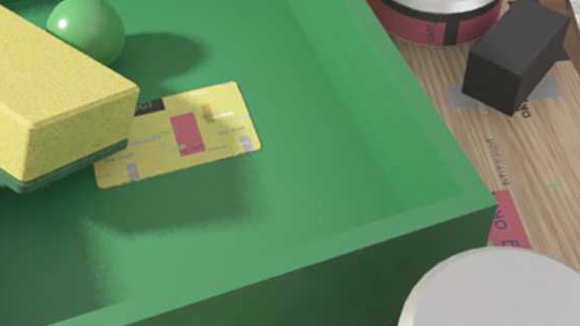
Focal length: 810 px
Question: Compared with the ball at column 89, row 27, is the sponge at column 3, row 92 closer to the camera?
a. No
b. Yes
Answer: b. Yes

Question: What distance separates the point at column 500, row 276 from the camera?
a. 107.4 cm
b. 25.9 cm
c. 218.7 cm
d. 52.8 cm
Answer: b. 25.9 cm

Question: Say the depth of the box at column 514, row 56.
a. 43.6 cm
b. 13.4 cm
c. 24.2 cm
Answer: a. 43.6 cm

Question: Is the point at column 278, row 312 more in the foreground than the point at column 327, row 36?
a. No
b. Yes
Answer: b. Yes

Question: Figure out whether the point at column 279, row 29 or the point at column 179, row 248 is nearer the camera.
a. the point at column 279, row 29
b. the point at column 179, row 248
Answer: b. the point at column 179, row 248

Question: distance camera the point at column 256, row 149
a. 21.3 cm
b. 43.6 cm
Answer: b. 43.6 cm

